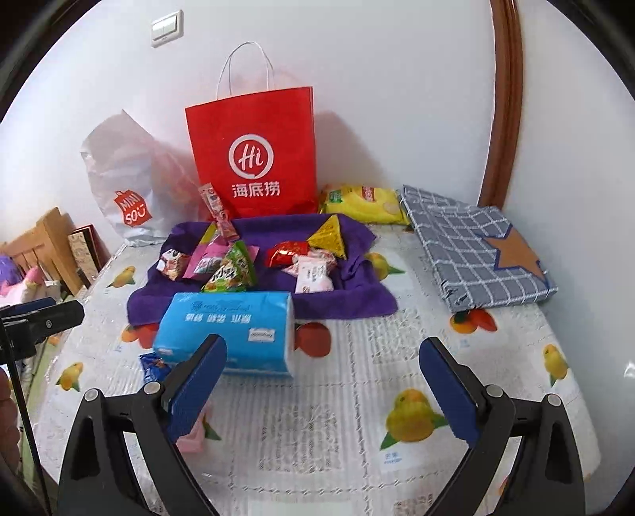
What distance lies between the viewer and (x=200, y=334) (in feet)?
0.729

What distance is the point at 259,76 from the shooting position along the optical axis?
1.239ft

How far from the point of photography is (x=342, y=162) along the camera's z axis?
51.2 centimetres

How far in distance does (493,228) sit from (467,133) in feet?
0.801

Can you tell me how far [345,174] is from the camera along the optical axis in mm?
530

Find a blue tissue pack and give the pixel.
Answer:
[226, 334]

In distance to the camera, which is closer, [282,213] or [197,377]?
[197,377]

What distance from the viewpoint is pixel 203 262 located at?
0.315 m

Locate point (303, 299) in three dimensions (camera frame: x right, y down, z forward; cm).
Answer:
(-2.4, 3.6, 29.4)

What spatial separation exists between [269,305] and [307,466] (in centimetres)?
16.9

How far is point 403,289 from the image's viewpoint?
34.3cm

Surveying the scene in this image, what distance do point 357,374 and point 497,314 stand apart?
0.234m

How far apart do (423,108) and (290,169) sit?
0.338 m

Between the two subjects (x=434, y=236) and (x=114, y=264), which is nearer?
(x=434, y=236)

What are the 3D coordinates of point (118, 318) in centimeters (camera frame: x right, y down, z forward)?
(-34.4, 8.1, 29.8)

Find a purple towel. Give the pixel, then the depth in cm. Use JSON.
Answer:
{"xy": [349, 302], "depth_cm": 30.0}

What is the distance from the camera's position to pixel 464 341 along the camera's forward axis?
0.268 meters

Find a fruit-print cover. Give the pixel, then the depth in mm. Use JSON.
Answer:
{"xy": [318, 417], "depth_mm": 213}

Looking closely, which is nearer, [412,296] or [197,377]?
[197,377]

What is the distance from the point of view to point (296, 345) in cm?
28.2
